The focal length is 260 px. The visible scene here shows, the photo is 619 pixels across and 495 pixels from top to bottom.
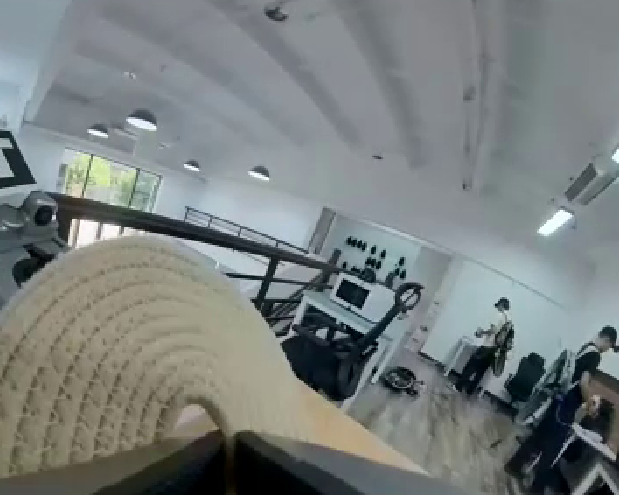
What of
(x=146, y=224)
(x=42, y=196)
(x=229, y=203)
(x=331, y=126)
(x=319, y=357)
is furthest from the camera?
(x=229, y=203)

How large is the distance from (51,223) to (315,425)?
0.615m

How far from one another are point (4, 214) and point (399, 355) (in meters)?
5.209

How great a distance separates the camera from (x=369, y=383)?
9.220ft

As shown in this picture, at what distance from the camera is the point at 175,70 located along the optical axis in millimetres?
4132

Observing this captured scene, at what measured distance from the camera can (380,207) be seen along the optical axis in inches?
247.07

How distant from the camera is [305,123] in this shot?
18.422 feet

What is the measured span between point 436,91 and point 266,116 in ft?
11.273

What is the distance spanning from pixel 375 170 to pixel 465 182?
198.6 centimetres

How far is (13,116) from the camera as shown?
2512 millimetres

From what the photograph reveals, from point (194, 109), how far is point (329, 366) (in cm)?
620.0

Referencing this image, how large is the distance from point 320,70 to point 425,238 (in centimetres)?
377.1

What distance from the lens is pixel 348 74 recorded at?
3800mm

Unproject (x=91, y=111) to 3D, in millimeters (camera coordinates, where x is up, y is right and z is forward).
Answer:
(3771, -5038, 4971)

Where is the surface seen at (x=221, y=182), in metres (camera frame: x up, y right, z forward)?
(1.821, -2.300, 6.933)

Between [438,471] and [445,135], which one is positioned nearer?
[438,471]

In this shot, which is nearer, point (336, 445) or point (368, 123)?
point (336, 445)

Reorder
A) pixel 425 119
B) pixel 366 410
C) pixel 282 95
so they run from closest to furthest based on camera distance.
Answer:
pixel 366 410
pixel 425 119
pixel 282 95

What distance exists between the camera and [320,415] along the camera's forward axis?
1.882ft

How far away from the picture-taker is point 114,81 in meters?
4.263

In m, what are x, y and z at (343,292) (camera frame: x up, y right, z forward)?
(-0.366, 0.287, 2.209)

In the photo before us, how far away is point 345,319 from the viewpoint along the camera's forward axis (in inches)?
77.36

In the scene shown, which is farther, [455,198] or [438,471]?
[455,198]
